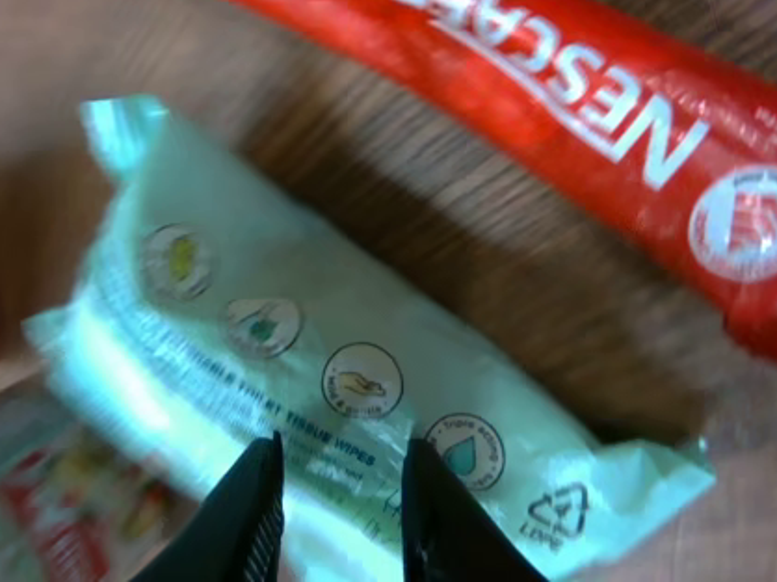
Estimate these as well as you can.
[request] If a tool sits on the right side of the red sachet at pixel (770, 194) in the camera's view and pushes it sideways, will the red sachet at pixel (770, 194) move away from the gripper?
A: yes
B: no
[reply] B
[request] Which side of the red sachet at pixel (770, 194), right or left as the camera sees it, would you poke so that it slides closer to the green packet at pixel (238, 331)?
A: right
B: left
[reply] A
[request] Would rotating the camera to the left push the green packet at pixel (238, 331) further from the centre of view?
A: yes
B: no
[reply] B
